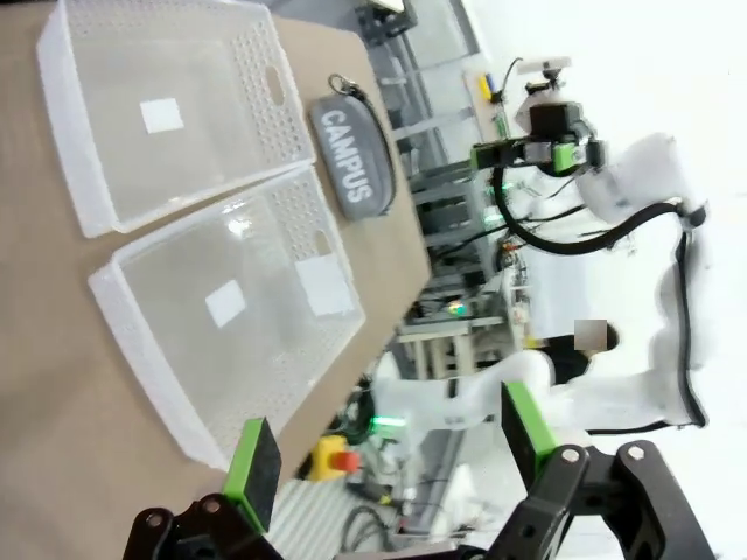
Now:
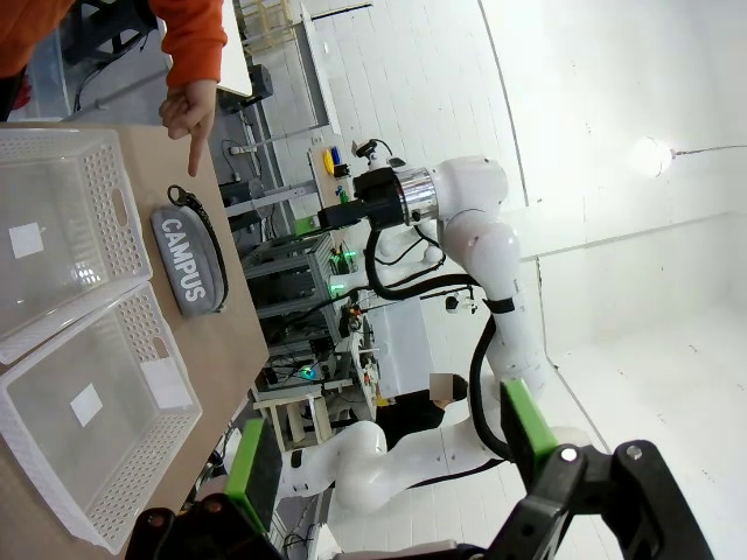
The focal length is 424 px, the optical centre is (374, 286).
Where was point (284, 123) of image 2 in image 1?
[431, 53]
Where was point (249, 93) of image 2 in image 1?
[401, 11]
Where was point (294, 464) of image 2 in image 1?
[450, 394]
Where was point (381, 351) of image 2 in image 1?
[534, 289]
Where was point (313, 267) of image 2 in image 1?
[468, 197]
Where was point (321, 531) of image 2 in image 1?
[458, 472]
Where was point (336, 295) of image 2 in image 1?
[491, 228]
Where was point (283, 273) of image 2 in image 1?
[434, 204]
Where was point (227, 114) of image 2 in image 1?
[371, 47]
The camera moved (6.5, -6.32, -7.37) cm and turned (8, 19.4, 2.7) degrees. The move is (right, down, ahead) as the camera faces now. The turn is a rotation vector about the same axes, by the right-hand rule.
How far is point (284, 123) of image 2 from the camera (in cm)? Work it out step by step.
Match in image 1: (431, 53)
Lens distortion: too large to triangulate
Depth by eye ≈ 358.3 cm
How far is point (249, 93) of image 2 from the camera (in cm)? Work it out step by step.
Match in image 1: (401, 11)
Lens distortion: too large to triangulate
Depth by eye ≈ 128.8 cm
